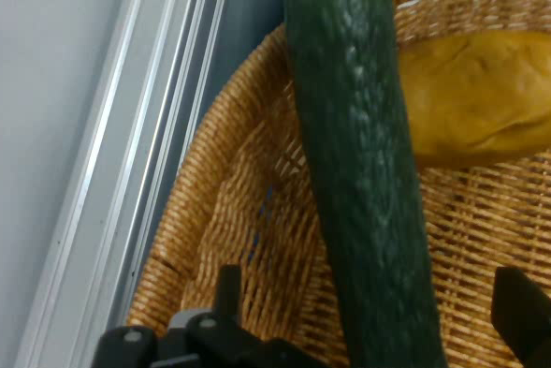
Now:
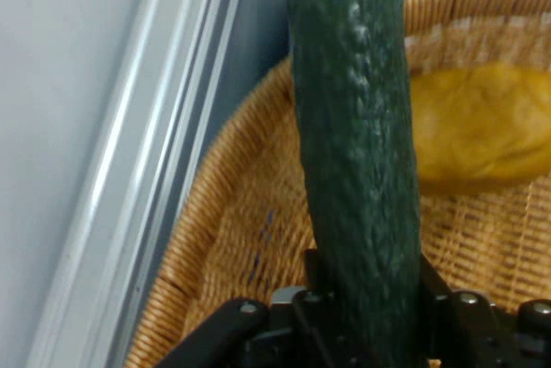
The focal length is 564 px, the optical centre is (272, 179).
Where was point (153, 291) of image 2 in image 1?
[145, 272]
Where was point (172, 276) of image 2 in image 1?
[165, 255]
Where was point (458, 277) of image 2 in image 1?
[473, 249]
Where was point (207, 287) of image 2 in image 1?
[203, 267]
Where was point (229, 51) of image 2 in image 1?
[223, 26]
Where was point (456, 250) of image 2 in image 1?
[469, 221]
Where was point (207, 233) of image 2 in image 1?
[202, 209]
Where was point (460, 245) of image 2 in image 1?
[474, 216]
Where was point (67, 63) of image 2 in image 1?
[52, 39]
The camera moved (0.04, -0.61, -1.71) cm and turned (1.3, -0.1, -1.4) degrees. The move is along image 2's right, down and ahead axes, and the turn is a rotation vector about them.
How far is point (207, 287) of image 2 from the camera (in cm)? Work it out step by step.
In image 1: (203, 267)
Lens distortion: small
Without the rotation = (203, 267) rotated by (-1.3, 0.1, 1.4) degrees = (201, 278)
Parallax in y = 278 - 287 = -9 px, too small to triangulate
Depth by eye ~ 24.3 cm
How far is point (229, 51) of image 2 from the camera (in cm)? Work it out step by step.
In image 1: (223, 26)
Lens distortion: small
Without the rotation = (223, 26) rotated by (-1.3, 0.1, 1.4) degrees = (228, 39)
Parallax in y = 39 - 51 = -12 px
Pixels from centre = 39 - 179 = -140 px
Depth = (focal length * move down - pixels from centre * move ahead) / parallax = (564 * (-0.61) - (-140) * (-1.71)) / (-12) = (-344.04 - 239.4) / (-12) = -583.44 / (-12) = 48.6 cm
